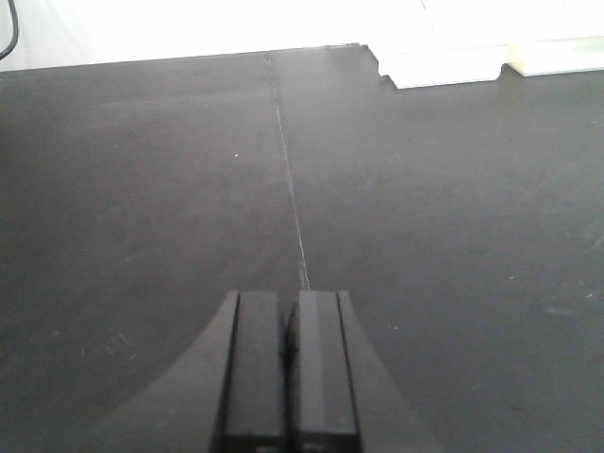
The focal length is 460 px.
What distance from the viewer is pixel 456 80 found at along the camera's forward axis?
0.584m

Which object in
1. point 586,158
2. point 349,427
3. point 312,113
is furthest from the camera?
point 312,113

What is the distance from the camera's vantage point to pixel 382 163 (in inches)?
17.33

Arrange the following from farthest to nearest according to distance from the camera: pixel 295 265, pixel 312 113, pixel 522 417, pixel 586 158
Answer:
pixel 312 113
pixel 586 158
pixel 295 265
pixel 522 417

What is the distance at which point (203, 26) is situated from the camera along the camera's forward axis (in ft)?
2.450

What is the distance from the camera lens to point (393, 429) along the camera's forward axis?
6.9 centimetres

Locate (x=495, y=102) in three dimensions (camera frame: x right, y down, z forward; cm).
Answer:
(23.3, -11.8, 53.5)

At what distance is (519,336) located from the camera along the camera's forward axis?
0.895ft

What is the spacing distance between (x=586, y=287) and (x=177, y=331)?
258 mm

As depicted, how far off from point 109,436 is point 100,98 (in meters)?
0.639

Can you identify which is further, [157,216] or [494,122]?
[494,122]

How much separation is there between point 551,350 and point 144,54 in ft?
2.279

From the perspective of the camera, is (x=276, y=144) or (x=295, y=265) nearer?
(x=295, y=265)

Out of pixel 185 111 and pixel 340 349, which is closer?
pixel 340 349

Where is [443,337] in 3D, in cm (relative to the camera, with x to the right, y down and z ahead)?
(8.8, 7.7, 27.2)

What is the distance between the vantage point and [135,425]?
66 mm

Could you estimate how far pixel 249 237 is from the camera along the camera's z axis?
0.365 m

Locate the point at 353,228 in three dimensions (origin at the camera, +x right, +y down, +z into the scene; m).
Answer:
(0.048, 0.018, 0.362)

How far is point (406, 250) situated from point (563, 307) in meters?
0.102

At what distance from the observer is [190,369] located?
8.1 cm

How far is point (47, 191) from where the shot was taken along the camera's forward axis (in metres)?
0.444

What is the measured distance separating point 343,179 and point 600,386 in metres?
0.244

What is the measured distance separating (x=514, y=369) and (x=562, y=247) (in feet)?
0.389
